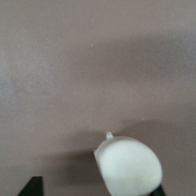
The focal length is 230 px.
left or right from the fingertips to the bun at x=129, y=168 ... right
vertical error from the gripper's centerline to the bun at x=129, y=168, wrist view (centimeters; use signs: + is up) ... 3.0
